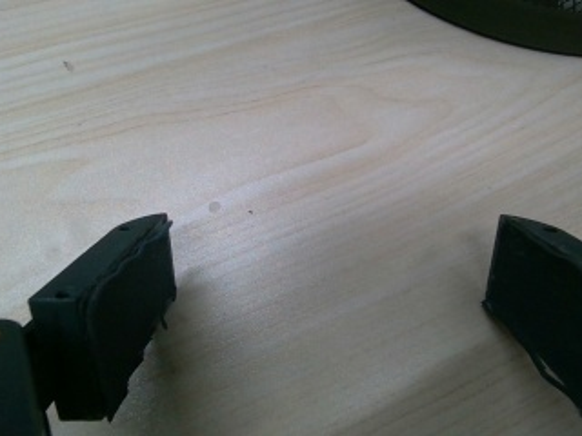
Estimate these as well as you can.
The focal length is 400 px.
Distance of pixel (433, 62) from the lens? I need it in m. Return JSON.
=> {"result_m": 0.145}
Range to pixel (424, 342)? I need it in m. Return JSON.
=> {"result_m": 0.099}
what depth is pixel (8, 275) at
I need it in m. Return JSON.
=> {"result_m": 0.109}
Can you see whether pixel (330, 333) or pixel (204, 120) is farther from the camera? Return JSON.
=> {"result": "pixel (204, 120)"}
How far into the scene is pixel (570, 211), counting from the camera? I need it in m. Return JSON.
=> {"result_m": 0.116}
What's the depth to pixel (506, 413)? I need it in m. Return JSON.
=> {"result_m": 0.092}
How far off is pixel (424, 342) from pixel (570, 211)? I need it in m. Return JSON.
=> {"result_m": 0.062}
